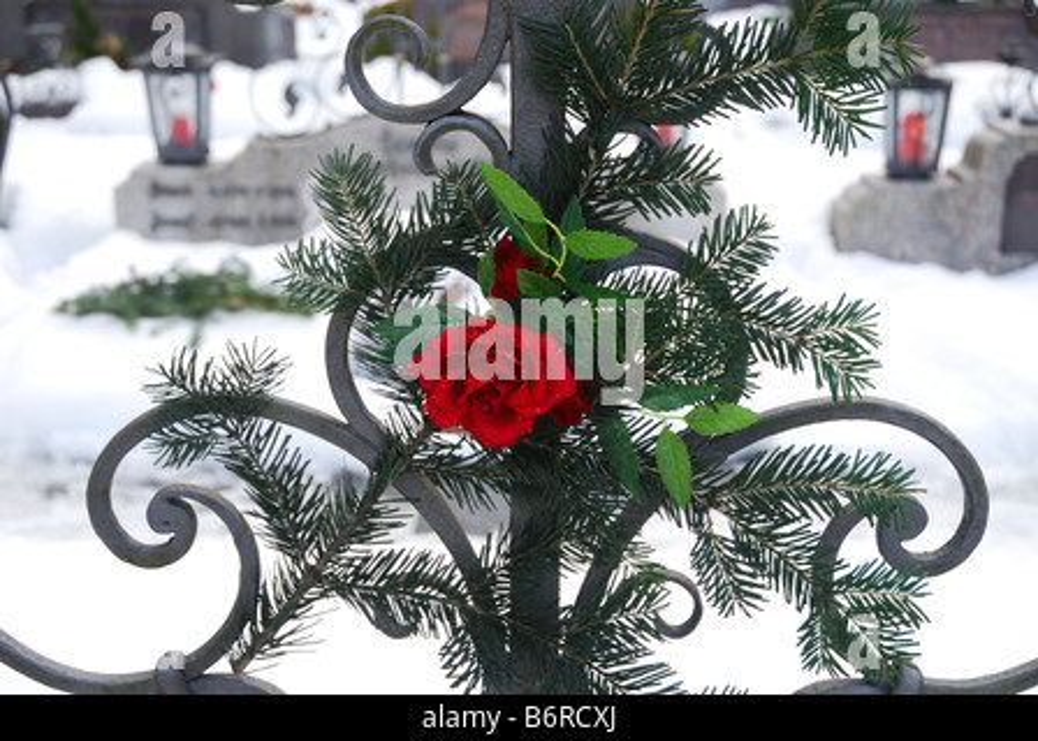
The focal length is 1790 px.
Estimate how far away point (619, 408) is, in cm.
108.6
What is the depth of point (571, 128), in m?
1.10
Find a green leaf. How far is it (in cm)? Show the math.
Position in the image: (619, 450)
Edge pixels: (603, 415), (638, 496)
Span in the image = √((638 - 603)² + (496 - 415)²) = 88 px
Real span ≈ 5.3 cm
Depth = focal length × real span / span in the image = 1790 × 5.3 / 88 = 107.8 cm
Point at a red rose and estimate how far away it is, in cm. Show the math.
Position in the image: (496, 380)
Edge pixels: (404, 371), (585, 399)
Span in the image = √((585 - 404)² + (399 - 371)²) = 183 px
Real span ≈ 10.8 cm
Depth = focal length × real span / span in the image = 1790 × 10.8 / 183 = 105.6 cm
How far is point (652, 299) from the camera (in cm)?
108.2
